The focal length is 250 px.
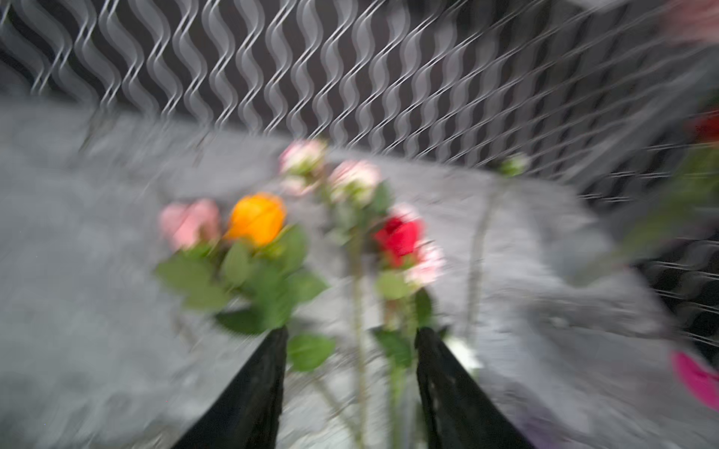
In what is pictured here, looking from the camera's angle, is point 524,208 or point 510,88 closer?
point 510,88

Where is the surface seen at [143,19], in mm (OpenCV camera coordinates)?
(-282, -238, 335)

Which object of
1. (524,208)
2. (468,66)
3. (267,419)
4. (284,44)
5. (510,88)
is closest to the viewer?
(267,419)

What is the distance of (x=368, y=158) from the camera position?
502 millimetres

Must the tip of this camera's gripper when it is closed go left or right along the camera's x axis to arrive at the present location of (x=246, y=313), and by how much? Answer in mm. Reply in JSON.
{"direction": "left", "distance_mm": 116}

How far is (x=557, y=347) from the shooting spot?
0.368 m

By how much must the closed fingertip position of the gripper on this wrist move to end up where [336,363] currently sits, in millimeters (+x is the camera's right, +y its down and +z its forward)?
(-19, 108, 182)

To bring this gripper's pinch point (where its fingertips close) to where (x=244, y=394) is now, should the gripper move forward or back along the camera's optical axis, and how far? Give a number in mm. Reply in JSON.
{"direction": "back", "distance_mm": 25}

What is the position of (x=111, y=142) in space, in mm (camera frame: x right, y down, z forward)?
(-342, -88, 353)

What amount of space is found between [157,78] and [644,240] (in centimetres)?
76.6

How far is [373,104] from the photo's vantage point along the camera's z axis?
467 mm

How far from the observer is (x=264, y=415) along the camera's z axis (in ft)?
0.250

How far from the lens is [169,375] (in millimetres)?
231

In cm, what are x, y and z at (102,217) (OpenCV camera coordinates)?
(-29.3, 1.0, 29.3)

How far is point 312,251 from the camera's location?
0.346 m

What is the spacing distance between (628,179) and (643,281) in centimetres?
22.8

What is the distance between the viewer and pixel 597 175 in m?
0.650

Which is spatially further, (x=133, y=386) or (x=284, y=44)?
(x=284, y=44)

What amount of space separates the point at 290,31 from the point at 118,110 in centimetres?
30.0

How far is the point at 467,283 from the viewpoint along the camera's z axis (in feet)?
1.276

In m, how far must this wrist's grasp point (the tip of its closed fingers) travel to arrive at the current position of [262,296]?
0.199

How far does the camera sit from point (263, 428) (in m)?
0.075

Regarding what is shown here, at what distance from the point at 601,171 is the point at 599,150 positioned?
0.053m

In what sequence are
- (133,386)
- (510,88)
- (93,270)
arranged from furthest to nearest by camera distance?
(510,88) > (93,270) > (133,386)

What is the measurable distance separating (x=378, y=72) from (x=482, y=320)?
0.399 m

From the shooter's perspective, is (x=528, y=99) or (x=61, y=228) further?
(x=528, y=99)

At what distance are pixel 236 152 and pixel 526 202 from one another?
0.608 meters
